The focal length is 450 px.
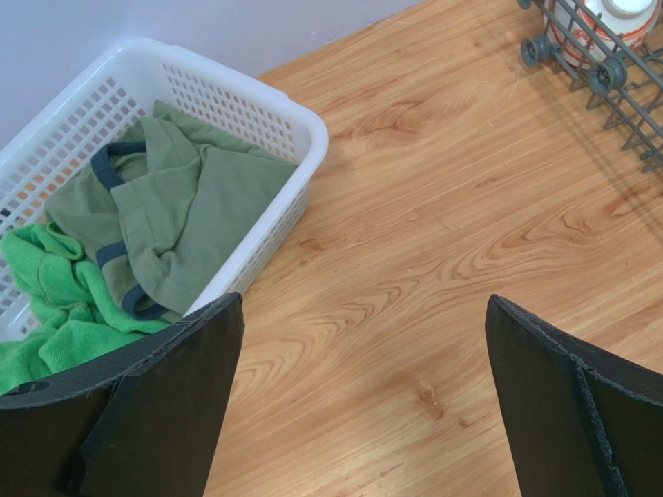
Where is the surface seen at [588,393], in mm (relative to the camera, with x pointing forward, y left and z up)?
(77, -47, -26)

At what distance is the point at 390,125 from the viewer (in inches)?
18.96

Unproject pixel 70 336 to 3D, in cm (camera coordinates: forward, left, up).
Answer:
(38.3, 21.3, -7.3)

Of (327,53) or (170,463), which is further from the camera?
(327,53)

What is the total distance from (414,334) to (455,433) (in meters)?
0.09

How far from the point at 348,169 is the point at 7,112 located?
350mm

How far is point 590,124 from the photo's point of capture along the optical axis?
1.424ft

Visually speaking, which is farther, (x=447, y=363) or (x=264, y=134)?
(x=264, y=134)

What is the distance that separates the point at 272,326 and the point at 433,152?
237mm

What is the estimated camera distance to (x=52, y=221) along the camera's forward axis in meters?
0.43

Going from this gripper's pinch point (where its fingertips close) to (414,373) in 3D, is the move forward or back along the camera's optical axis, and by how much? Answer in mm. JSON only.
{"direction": "forward", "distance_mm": 228}

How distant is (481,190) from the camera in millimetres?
430

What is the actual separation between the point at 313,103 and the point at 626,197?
13.27 inches

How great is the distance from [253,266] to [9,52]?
0.30m

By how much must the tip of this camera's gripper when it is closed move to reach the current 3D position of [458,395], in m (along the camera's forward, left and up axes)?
(0.214, -0.095, -0.102)

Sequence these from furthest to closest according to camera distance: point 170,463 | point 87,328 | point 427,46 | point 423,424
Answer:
point 427,46 → point 87,328 → point 423,424 → point 170,463

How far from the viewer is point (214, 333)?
0.400 ft

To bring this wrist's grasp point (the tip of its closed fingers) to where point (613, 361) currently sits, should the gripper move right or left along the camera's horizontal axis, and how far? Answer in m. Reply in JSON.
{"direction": "right", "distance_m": 0.048}

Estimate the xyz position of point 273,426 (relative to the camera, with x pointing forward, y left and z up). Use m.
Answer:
(0.384, 0.049, -0.152)

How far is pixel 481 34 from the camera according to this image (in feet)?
1.66

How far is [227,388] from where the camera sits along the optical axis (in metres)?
0.13

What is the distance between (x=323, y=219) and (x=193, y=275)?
139 millimetres

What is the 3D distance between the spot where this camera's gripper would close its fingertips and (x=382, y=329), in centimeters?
25.6

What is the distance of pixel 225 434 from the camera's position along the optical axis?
389 mm

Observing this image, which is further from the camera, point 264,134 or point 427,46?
point 427,46

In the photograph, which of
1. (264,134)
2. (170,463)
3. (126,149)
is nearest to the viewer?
(170,463)

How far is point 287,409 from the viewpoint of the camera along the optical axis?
1.270 feet
